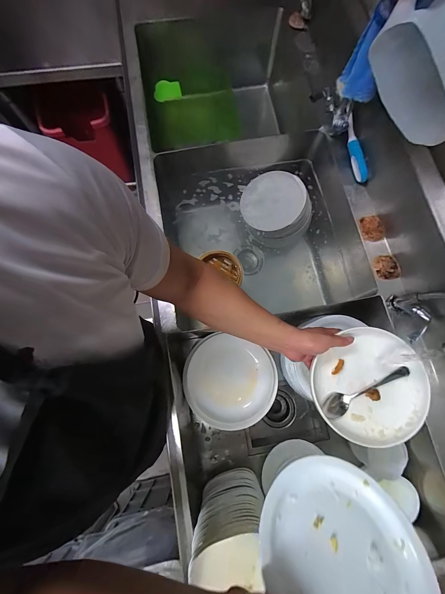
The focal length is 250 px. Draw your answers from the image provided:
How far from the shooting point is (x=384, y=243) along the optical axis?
0.642 metres

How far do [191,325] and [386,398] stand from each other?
1.464ft

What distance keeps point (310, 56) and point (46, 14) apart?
0.909m

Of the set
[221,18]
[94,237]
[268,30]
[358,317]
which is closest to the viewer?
[94,237]

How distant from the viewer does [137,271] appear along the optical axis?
0.282 m

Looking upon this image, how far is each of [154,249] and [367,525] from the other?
496 millimetres

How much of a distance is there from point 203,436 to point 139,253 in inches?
25.37

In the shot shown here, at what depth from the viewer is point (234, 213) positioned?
31.07 inches

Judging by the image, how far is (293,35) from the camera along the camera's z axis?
2.753 ft

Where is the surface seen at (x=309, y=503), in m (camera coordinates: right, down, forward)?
(0.133, 0.314, 0.377)

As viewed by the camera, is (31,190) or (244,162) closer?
(31,190)

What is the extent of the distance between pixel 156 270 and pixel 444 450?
29.44 inches

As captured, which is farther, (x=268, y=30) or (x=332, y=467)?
(x=268, y=30)

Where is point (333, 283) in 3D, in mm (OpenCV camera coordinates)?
(373, -44, 831)

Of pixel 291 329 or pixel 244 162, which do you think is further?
pixel 244 162

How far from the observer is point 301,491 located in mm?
386

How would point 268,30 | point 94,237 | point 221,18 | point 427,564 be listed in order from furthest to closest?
1. point 221,18
2. point 268,30
3. point 427,564
4. point 94,237

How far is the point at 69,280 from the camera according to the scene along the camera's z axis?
19.9cm

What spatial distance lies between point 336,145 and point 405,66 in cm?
33.6

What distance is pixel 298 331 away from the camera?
0.483 metres

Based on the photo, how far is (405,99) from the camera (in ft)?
1.541

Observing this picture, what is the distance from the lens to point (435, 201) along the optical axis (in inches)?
20.63

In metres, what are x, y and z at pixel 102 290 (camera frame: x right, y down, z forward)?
(-0.109, -0.005, 0.225)
